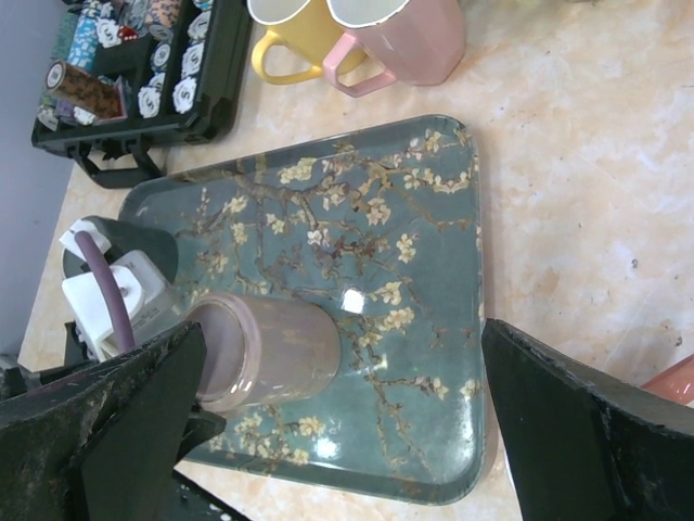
Operator: Estimate the pink mug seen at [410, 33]'s position minus the fingertip point, component-wise along the camera axes x right, y up, z backward, in inches.
Robot: (1.7, 7.3, -7.3)
